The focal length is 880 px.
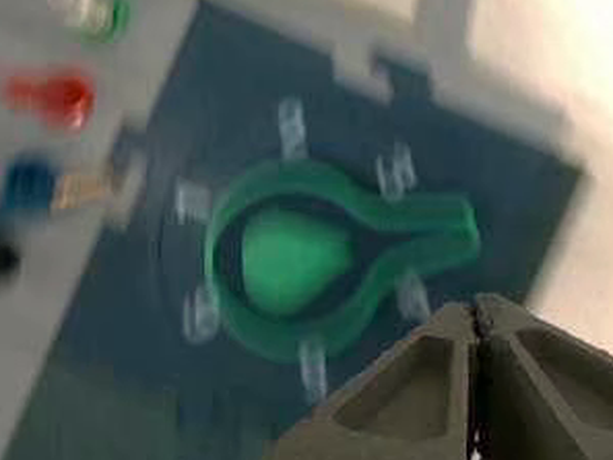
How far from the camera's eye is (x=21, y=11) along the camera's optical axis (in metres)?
0.235

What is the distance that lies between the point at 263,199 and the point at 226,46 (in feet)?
0.135

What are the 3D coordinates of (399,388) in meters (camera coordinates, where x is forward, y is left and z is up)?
(0.100, -0.011, -0.018)

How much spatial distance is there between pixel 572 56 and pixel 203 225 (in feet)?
0.499

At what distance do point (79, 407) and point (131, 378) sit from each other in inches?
0.62

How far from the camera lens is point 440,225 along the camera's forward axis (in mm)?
228

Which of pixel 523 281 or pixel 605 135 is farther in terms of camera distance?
pixel 605 135

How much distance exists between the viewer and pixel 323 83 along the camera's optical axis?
0.752ft

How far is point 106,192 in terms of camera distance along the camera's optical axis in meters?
0.237

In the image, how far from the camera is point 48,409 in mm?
245

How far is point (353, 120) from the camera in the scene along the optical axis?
0.229 m

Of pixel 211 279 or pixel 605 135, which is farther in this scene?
pixel 605 135

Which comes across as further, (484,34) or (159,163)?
(484,34)

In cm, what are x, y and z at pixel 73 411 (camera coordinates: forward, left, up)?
(24.4, 6.0, -4.7)

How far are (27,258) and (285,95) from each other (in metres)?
0.080

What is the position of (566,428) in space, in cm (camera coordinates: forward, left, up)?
(8.7, -2.6, -2.0)

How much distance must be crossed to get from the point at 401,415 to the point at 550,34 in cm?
24.1

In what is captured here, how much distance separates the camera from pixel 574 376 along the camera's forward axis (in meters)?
0.102

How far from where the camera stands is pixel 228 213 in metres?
0.234

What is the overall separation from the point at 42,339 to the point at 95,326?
0.048ft

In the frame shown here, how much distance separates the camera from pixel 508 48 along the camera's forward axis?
0.305 meters
